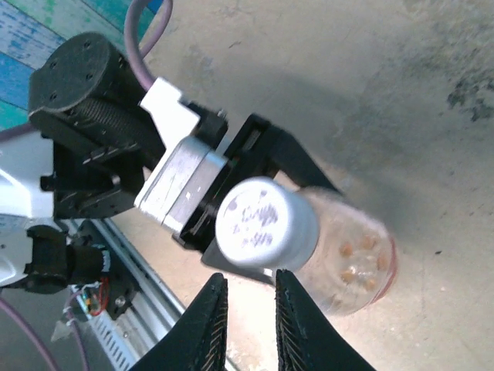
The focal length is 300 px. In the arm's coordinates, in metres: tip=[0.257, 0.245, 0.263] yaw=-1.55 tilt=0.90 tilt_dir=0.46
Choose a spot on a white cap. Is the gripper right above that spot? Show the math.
White cap: pixel (266, 222)
Spot straight below the gripper: (317, 283)
Gap right in the image ≈ 0.008 m, ignoring height (the point only appears left of the landing spot because of the viewpoint)
Gap up in the image ≈ 0.019 m
Image right, in the arm's axes = (cos(yaw), sin(yaw)) = (cos(-1.55), sin(-1.55)) = (0.021, -1.000)
Image up, in the arm's axes = (-sin(yaw), cos(yaw)) = (1.000, 0.021)
Move = gap right × image right + gap up × image up = 0.008 × (0.021, -1.000) + 0.019 × (1.000, 0.021) = (0.019, -0.008) m
New position = tip + move = (0.257, 0.245) + (0.019, -0.008) = (0.276, 0.237) m
Length of the move = √(0.019² + (-0.008)²) = 0.021 m
Lined up (within 0.02 m)? 0.021 ≥ 0.02, so no
